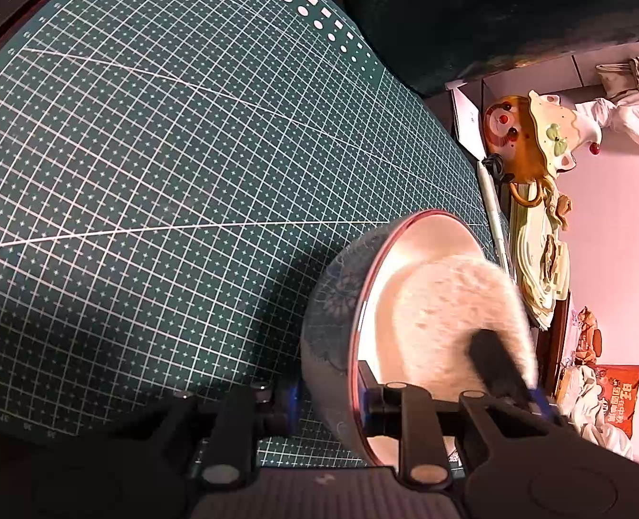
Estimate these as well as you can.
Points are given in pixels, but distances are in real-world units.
- Euclidean the spot at column 272, row 423–the spot at column 378, row 19: 13 in
- Euclidean the spot at column 501, row 18–the spot at column 165, row 449: 13 in
- Euclidean the spot at column 441, row 42–the spot at column 180, row 160: 10 in
- camera depth of the spot at column 180, row 160: 7 in
- lens-to-spot at column 501, row 18 distance: 8 in
- the spot at column 378, row 19 distance to camera: 10 in
- the spot at column 272, row 423 depth (from camera): 4 in
